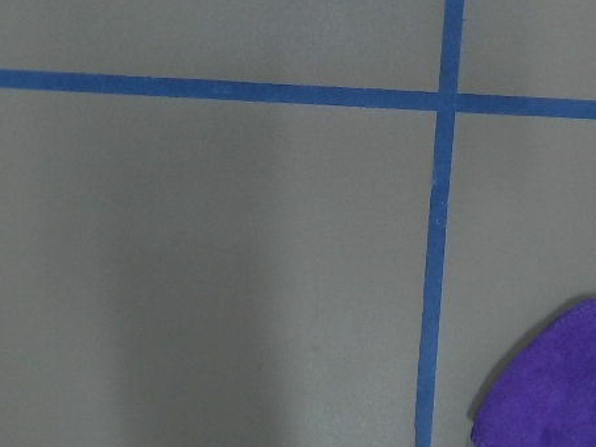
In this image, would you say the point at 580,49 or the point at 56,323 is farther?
the point at 56,323

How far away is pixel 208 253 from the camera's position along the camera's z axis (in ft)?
1.116

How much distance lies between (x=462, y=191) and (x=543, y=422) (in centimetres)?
13.4

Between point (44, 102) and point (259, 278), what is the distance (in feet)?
0.494

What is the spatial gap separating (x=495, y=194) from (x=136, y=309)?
0.208 metres

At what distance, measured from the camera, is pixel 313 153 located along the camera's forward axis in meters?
0.333

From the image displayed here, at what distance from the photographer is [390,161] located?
330 millimetres

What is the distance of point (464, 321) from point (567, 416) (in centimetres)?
7.6

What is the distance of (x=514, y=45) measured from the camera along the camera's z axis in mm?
323

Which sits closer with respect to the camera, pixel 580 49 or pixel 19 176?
pixel 580 49

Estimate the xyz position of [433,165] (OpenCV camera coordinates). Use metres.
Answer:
(0.073, -0.032, 0.329)

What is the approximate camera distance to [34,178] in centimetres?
34.5

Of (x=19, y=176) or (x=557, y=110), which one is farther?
(x=19, y=176)

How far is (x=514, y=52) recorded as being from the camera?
32.3 centimetres

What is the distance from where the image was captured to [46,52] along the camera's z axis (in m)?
0.342

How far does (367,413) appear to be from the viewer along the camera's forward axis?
33.8 centimetres

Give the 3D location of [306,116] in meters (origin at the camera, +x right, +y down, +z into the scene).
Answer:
(0.005, -0.058, 0.333)

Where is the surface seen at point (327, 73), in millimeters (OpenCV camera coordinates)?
(16, -81, 331)

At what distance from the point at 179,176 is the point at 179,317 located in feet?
0.257

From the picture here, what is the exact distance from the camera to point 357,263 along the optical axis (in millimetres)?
334

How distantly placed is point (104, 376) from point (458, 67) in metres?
0.259
